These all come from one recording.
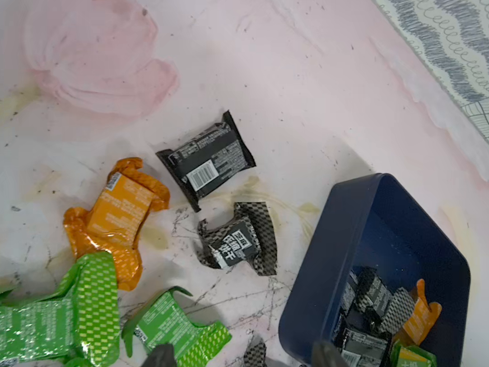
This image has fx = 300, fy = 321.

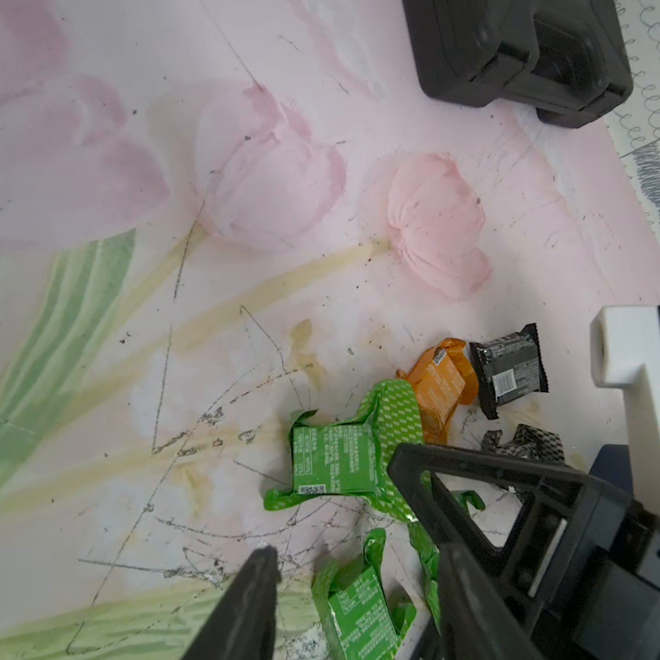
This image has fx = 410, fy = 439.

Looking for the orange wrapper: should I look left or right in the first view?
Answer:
Left.
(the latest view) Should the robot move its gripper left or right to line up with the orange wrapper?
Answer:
Right.
